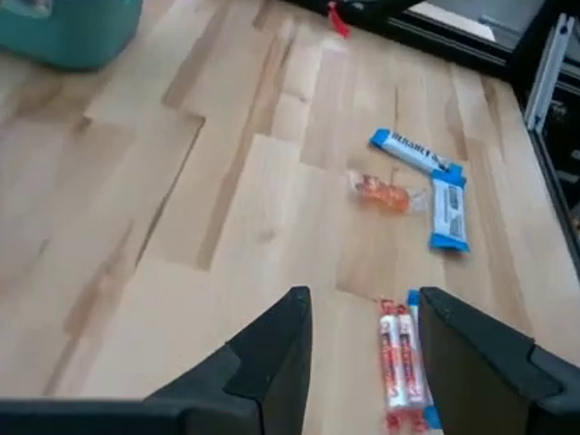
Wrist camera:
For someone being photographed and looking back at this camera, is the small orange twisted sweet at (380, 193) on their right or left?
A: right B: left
B
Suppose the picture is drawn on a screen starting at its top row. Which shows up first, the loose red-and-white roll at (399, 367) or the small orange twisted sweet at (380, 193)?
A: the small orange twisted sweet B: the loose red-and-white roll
A
